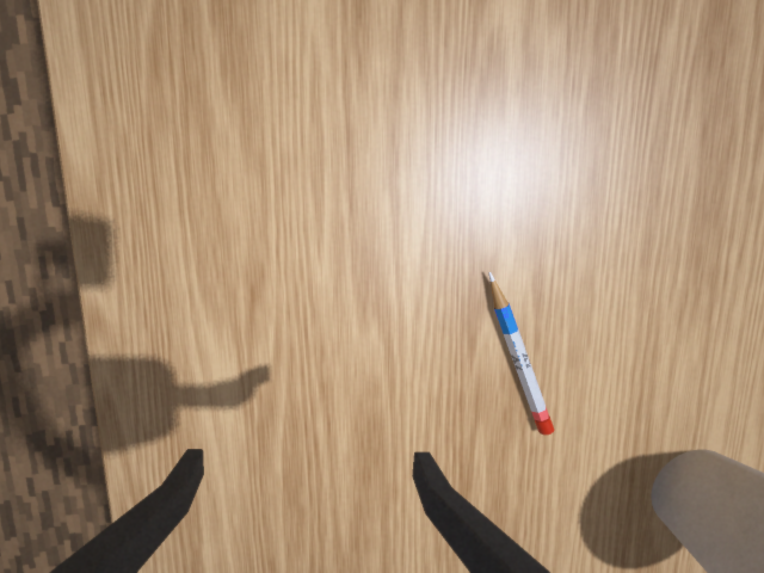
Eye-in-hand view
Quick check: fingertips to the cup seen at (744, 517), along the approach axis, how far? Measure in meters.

0.064 meters

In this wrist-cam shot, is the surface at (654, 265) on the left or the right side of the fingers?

right

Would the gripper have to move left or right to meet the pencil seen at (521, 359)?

right

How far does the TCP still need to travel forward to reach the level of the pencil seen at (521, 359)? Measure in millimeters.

108 millimeters

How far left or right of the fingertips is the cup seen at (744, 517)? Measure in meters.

0.220 meters to the right

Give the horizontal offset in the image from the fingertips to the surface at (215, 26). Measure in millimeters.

47 millimeters to the left

